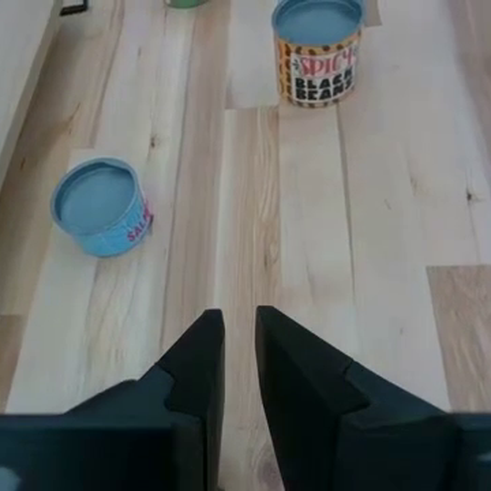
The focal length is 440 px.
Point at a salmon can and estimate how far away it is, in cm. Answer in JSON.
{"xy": [101, 206], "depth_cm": 31.4}
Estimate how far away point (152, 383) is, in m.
0.067
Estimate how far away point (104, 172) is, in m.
0.323
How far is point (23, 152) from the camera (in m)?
0.394
